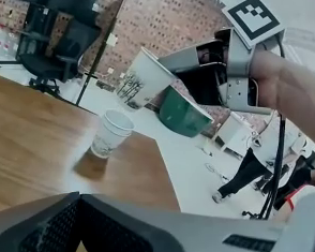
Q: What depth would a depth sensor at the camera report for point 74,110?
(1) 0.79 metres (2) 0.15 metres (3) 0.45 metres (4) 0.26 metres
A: (3)
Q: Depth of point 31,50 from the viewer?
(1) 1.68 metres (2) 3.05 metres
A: (1)
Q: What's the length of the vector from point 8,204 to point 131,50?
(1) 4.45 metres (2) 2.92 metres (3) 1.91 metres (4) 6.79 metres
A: (2)
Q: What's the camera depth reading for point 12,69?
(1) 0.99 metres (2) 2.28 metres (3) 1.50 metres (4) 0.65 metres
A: (3)
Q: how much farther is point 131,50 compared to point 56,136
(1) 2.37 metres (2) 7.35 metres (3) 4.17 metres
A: (1)
